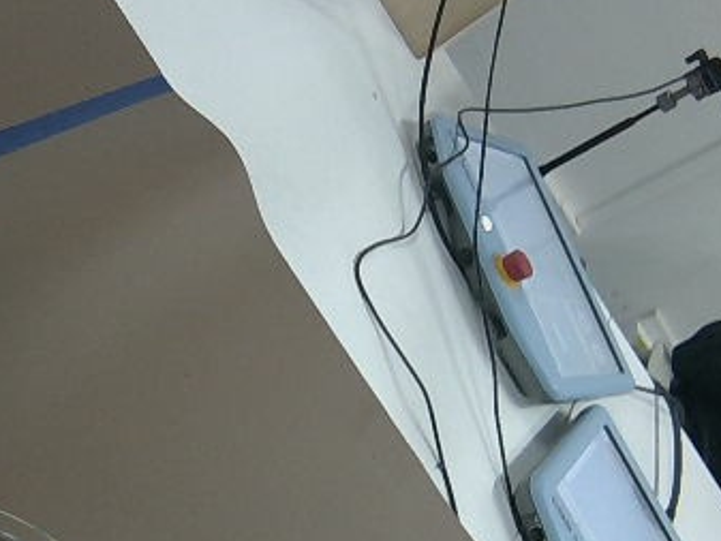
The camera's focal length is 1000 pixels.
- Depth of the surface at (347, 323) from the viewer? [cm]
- Approximately 73.6 centimeters.
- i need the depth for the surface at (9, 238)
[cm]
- Approximately 36.9 centimeters.
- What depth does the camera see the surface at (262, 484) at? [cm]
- Approximately 41.9 centimeters.
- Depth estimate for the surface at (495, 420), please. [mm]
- Approximately 845 millimeters.
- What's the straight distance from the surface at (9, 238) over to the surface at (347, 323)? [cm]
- Approximately 39.1 centimeters.
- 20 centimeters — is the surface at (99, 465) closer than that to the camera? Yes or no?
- No.
